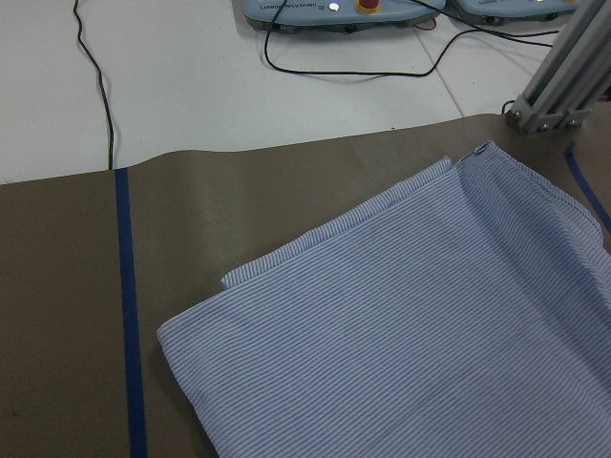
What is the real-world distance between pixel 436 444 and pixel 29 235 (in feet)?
1.062

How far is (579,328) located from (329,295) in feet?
0.619

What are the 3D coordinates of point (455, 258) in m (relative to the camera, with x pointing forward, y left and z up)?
(0.354, -0.119, -0.021)

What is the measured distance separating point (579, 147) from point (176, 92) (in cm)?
46.1

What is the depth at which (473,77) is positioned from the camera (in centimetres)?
62.5

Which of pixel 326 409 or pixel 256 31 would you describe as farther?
pixel 256 31

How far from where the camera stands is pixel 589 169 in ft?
1.360

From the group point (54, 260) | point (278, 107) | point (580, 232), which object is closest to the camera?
point (54, 260)

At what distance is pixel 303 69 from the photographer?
606 mm

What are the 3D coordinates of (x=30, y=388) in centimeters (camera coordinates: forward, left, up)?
(27.9, 17.4, -10.0)

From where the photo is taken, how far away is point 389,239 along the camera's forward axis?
1.171 ft

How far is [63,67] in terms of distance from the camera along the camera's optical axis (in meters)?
0.569

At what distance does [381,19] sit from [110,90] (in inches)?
15.05

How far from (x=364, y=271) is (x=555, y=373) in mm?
151

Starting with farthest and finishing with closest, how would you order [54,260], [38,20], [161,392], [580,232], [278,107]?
[38,20] → [278,107] → [580,232] → [54,260] → [161,392]

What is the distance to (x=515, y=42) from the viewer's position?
26.51 inches

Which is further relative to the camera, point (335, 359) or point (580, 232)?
point (580, 232)

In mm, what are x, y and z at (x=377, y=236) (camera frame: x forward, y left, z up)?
(357, -58, -4)

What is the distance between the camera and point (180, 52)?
1.976ft

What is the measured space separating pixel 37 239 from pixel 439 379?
309 millimetres

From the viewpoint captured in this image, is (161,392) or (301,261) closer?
(161,392)

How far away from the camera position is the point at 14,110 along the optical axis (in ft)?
1.724

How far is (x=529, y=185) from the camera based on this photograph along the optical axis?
14.28 inches
